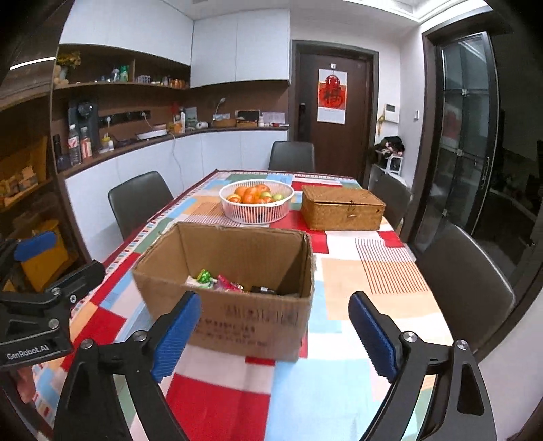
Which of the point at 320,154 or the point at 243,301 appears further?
the point at 320,154

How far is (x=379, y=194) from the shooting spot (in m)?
0.890

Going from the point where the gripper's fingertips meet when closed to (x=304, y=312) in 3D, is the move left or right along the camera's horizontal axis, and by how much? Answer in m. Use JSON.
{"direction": "right", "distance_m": 0.029}

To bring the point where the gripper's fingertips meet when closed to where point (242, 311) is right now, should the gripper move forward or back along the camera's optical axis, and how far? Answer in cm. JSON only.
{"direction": "forward", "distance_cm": 8.5}

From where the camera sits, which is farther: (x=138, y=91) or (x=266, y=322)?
(x=138, y=91)

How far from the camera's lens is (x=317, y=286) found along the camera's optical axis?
421 mm

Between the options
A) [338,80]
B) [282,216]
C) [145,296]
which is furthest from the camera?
[338,80]

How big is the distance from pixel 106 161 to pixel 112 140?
0.423 m

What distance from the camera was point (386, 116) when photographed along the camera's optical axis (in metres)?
1.806

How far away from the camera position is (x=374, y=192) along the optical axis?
0.939m

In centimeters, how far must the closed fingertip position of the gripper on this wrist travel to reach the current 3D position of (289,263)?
22.1

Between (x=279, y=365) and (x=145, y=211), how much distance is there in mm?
919

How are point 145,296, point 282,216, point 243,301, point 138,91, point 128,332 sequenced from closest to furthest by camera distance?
point 243,301
point 145,296
point 128,332
point 282,216
point 138,91

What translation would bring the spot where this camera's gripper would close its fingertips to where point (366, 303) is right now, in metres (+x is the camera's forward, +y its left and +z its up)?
(-0.035, -0.045, 0.001)

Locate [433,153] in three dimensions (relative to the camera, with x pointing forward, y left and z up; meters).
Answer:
(1.338, -1.390, 0.697)

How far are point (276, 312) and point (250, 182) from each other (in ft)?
2.210

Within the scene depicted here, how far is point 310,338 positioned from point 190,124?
7.987 feet

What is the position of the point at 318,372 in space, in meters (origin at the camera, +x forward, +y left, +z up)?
(0.258, -0.066, -0.207)

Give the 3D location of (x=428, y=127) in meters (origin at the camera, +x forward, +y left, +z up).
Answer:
(1.276, -1.340, 0.924)

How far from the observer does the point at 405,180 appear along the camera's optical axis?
69.81 inches

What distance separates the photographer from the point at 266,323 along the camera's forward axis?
0.721 ft

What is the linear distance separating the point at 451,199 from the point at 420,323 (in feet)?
4.760

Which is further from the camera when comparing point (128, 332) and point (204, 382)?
point (128, 332)

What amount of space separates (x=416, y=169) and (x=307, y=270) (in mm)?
1879

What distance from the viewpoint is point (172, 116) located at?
1.894 m

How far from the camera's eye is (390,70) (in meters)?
1.521

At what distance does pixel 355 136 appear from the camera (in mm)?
2157
